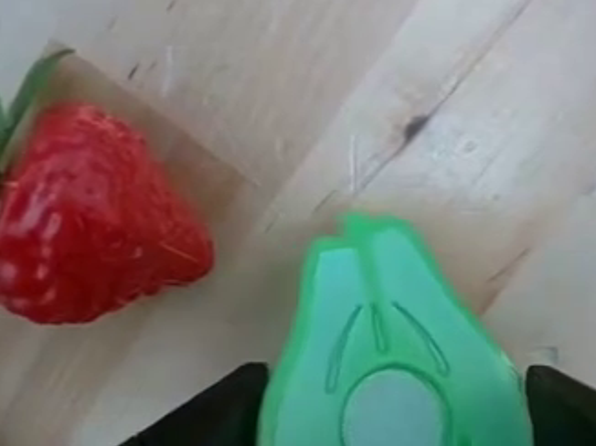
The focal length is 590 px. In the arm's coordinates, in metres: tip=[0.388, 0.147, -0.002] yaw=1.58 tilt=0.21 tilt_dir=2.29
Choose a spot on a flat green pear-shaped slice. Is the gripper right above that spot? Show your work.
Flat green pear-shaped slice: pixel (393, 412)
Spot straight below the gripper: (399, 389)
Offset right in the image ≈ -0.007 m
Offset up in the image ≈ 0.006 m (measured parallel to the ground, though from here the point appears below the landing spot)
Image right, in the arm's axes = (cos(yaw), sin(yaw)) = (cos(1.58), sin(1.58)) = (-0.009, 1.000)
Image up, in the arm's axes = (-sin(yaw), cos(yaw)) = (-1.000, -0.009)
Move = offset right · image right + offset up · image up = -0.007 · (-0.009, 1.000) + 0.006 · (-1.000, -0.009) = (-0.006, -0.007) m
Target = tip + move = (0.388, 0.147) + (-0.006, -0.007) = (0.382, 0.140) m
Distance to move = √((-0.006)² + (-0.007)²) = 0.009 m
Lined up (within 0.02 m)? 0.009 < 0.02, so yes
